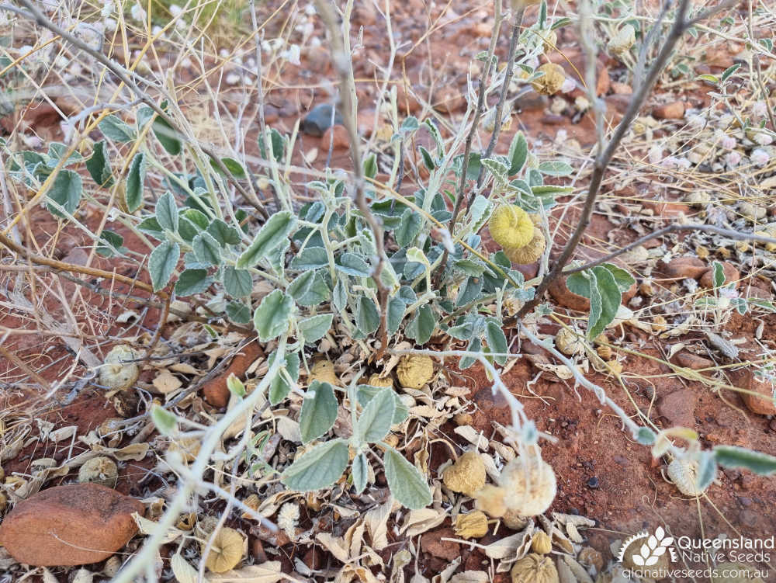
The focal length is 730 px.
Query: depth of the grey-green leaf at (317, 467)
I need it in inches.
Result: 10.9 in
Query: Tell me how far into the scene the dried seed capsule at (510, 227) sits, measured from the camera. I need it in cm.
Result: 29.6 cm
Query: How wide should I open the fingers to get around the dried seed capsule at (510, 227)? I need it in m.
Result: 0.019 m
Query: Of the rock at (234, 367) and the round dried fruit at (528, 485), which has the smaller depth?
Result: the round dried fruit
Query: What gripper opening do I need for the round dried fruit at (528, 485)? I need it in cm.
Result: 1.9 cm
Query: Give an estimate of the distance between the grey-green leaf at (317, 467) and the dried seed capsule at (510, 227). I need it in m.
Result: 0.122 m
